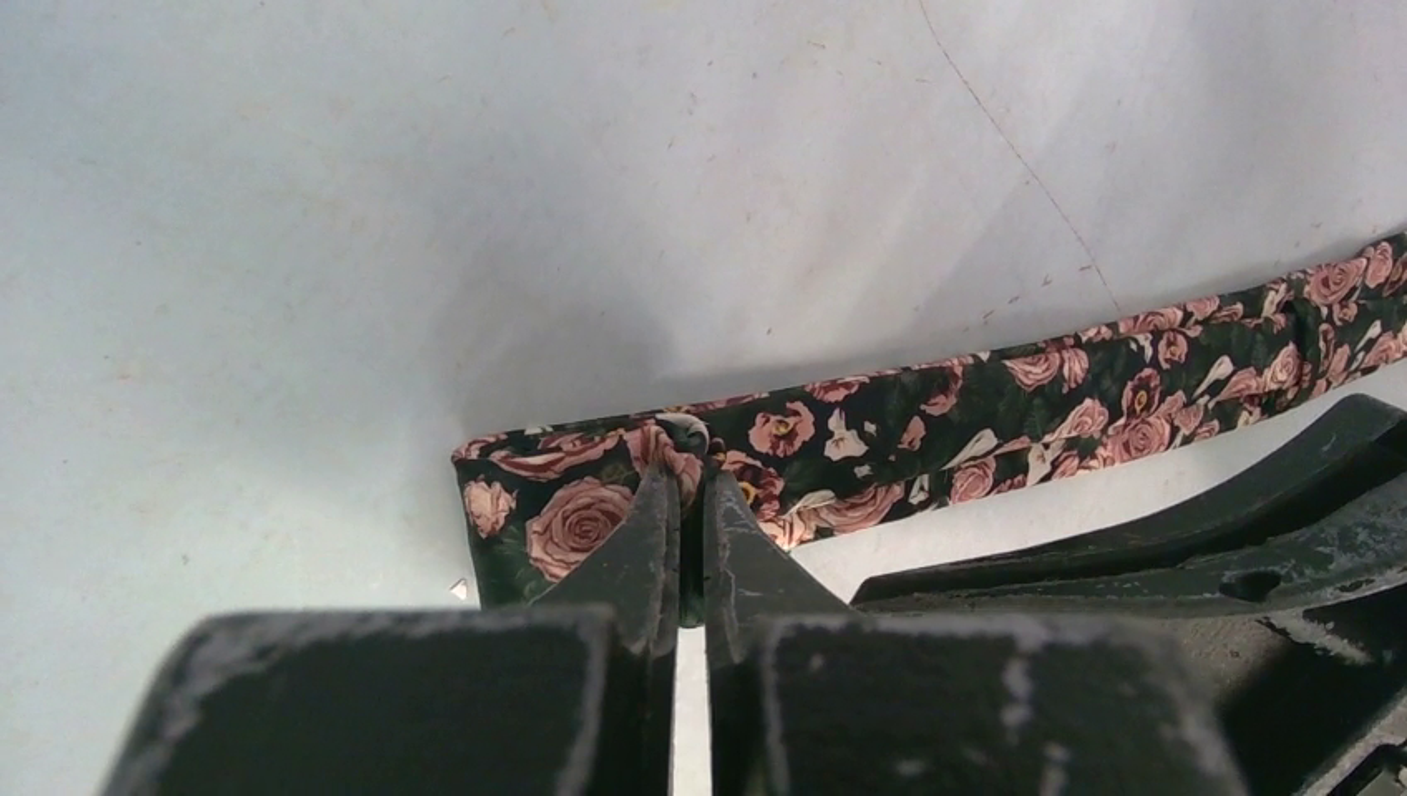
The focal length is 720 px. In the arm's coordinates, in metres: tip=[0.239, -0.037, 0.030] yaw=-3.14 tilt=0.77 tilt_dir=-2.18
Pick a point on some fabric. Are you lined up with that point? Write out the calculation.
Fabric: pixel (851, 451)
Going straight down, the gripper lands at: (646, 448)
Offset right in the image ≈ 0.053 m
Offset up in the image ≈ -0.007 m
Image right, in the arm's axes = (cos(yaw), sin(yaw)) = (cos(-3.14), sin(-3.14)) = (-1.000, -0.002)
Image up, in the arm's axes = (-sin(yaw), cos(yaw)) = (0.002, -1.000)
Move = offset right × image right + offset up × image up = 0.053 × (-1.000, -0.002) + (-0.007) × (0.002, -1.000) = (-0.053, 0.007) m
Goal = tip + move = (0.239, -0.037) + (-0.053, 0.007) = (0.186, -0.030) m
Distance to move = √((-0.053)² + 0.007²) = 0.053 m
Lined up (within 0.02 m)? 0.053 ≥ 0.02, so no
